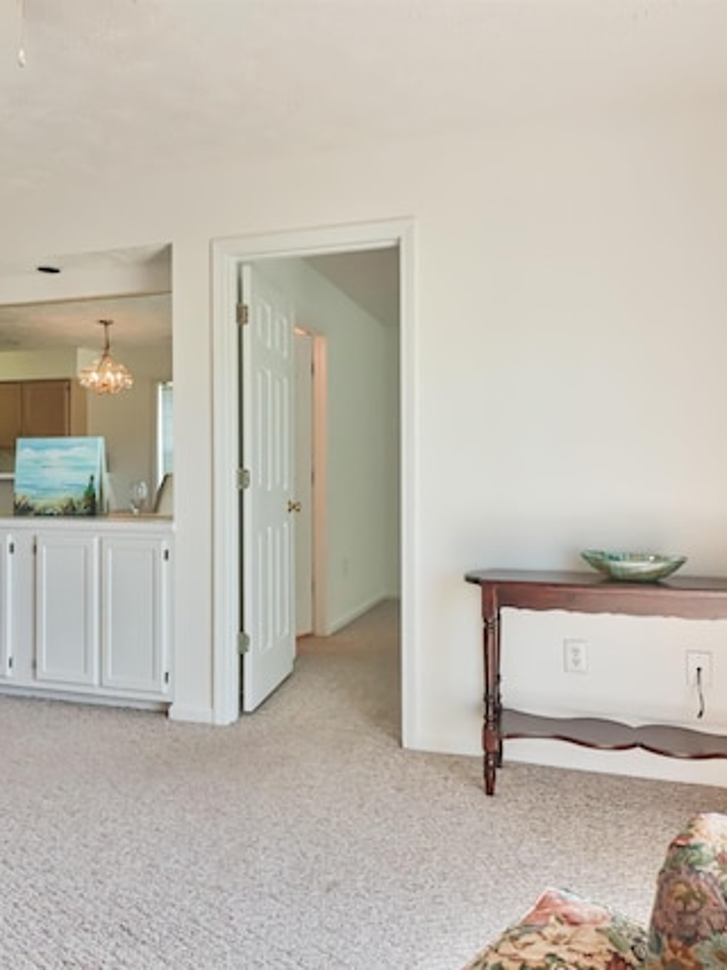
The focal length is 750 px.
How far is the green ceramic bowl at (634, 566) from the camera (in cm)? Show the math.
Edges: (580, 555), (686, 562)
Real size ≈ 34.4 cm
Size in the image = √((686 - 580)² + (562 - 555)²) = 106 px
Distance from the camera = focal length × real size / size in the image = 750 × 34.4 / 106 = 243.4 cm
